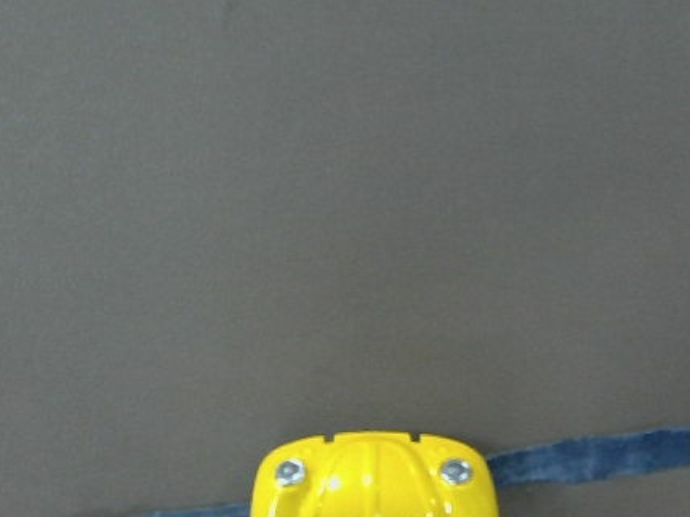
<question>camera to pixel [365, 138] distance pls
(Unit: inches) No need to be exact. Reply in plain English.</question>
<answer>Pixel [365, 138] appears at a camera distance of 6 inches.</answer>
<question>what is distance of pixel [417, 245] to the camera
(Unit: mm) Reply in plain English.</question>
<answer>Looking through the camera, pixel [417, 245] is about 160 millimeters away.</answer>
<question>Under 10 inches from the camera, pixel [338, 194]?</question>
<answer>Yes.</answer>
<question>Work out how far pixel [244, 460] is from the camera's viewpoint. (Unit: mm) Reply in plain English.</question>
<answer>Looking through the camera, pixel [244, 460] is about 164 millimeters away.</answer>
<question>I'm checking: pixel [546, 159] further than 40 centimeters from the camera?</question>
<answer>No.</answer>
